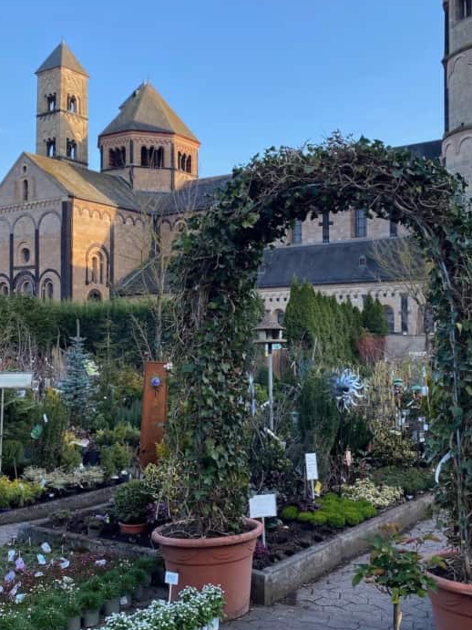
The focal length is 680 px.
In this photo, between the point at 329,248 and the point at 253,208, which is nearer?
the point at 253,208

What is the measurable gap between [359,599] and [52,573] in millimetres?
2424

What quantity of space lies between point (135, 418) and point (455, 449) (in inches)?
352

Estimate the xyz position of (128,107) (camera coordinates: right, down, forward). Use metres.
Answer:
(-8.59, -16.56, 54.49)

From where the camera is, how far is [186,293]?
5.24 meters

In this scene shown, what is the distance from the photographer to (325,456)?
25.6 ft

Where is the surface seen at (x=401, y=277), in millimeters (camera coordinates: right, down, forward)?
(7351, -1659, 29958)

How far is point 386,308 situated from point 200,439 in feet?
101

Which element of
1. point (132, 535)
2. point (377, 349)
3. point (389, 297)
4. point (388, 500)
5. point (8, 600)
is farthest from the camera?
point (389, 297)

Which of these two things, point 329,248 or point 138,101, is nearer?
point 329,248

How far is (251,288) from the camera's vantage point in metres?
5.49

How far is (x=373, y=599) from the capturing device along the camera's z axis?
5.47 metres

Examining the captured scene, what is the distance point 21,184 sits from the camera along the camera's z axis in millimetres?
47534

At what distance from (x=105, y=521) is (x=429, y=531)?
11.3ft

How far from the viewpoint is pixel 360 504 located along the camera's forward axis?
7270 mm

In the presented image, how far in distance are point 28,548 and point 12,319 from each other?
1995cm

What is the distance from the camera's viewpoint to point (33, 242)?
154ft

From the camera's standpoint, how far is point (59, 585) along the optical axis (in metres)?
4.97

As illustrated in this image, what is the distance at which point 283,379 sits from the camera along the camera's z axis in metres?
11.3

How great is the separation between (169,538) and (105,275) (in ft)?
142

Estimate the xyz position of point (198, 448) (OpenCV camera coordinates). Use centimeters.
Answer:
(-28, 100, 511)

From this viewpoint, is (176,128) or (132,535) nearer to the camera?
(132,535)

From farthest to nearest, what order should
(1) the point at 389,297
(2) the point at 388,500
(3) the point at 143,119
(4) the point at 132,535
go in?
1. (3) the point at 143,119
2. (1) the point at 389,297
3. (2) the point at 388,500
4. (4) the point at 132,535
